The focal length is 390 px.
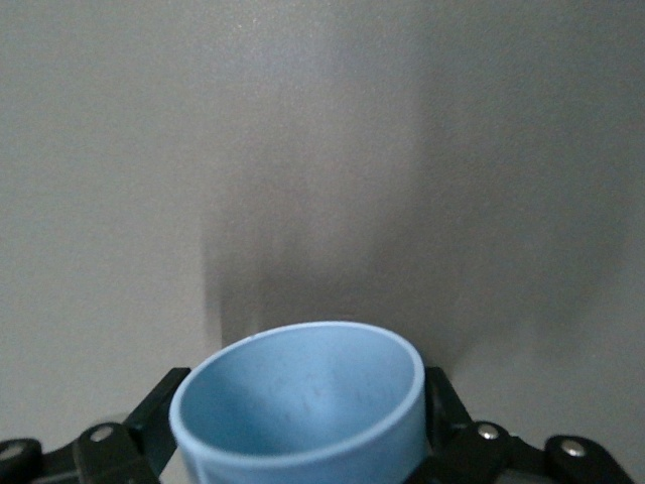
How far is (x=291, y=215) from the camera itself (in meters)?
0.156

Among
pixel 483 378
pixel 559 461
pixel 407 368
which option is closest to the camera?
pixel 559 461

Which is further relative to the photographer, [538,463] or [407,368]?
[407,368]

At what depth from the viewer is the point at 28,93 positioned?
16.3 centimetres

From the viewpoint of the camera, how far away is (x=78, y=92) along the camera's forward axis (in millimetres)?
161

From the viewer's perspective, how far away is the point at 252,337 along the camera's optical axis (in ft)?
0.486

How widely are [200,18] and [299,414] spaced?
6.33 inches

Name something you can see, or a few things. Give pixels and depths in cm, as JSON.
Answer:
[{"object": "cup", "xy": [302, 408], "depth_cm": 15.2}]

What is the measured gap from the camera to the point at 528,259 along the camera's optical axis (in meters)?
0.148

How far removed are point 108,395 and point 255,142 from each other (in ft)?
0.425

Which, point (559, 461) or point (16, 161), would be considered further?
point (16, 161)

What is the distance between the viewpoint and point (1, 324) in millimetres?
175

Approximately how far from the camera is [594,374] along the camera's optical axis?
0.490 ft

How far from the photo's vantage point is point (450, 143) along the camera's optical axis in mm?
147

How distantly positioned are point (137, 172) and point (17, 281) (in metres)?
0.076

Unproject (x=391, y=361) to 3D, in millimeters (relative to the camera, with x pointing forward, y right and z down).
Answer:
(140, 24, 42)

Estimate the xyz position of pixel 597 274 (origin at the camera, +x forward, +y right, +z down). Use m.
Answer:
(0.146, 0.102, 0.012)

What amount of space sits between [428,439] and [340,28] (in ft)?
0.504
